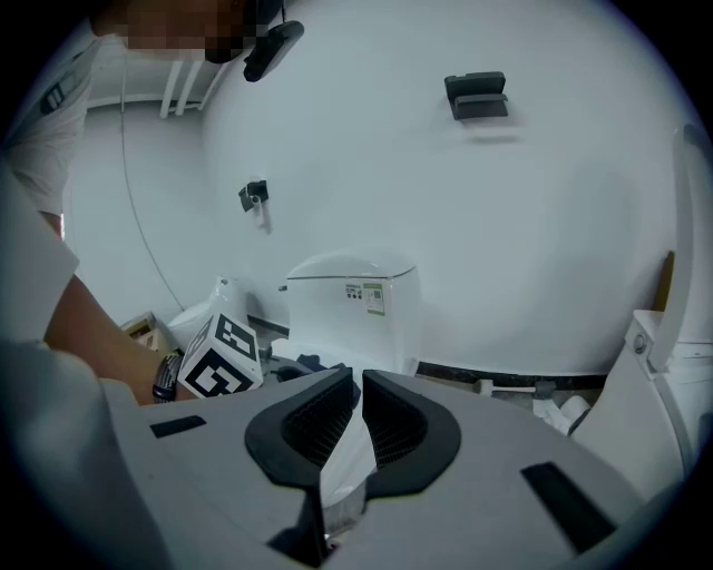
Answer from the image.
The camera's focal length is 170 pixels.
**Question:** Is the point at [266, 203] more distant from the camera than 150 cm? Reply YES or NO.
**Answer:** NO

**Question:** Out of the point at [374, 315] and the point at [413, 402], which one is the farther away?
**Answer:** the point at [374, 315]

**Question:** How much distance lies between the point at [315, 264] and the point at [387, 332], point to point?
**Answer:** 25.1 cm

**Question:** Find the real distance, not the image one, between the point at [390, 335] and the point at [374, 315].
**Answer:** 5.6 cm

